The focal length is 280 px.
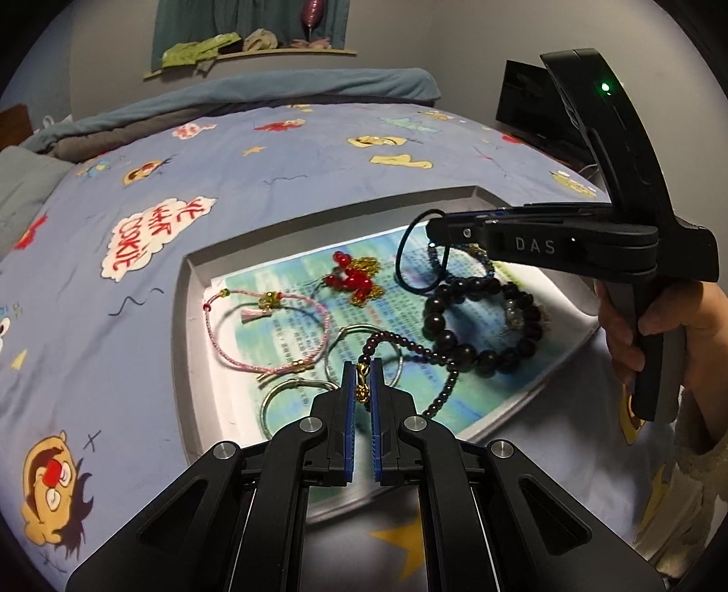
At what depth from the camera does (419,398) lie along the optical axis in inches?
5.86

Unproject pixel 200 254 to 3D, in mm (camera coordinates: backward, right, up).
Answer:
(-186, -125, 36)

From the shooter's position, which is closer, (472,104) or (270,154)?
(270,154)

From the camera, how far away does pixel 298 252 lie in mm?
227

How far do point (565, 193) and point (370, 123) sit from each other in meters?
0.492

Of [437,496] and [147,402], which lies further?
[147,402]

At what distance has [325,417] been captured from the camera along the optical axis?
8.5 cm

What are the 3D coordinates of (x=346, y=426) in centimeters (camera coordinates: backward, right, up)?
(-8.0, -0.5, -3.8)

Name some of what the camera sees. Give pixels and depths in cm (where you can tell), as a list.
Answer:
- cream fuzzy sleeve (697, 460)
- shallow grey cardboard tray (190, 292): 17.5 cm
- dark garnet bead strand (414, 344)

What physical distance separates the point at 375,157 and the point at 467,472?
44.7 centimetres

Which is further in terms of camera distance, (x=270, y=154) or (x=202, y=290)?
(x=270, y=154)

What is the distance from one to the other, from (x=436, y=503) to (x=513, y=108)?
185.1cm

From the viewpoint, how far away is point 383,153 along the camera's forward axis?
43.0 cm

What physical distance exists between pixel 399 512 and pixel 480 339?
12.1cm

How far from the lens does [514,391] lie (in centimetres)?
14.9

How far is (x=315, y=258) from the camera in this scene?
8.87 inches

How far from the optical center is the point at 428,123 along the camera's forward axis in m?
0.682

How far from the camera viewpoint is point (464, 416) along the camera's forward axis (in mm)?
140
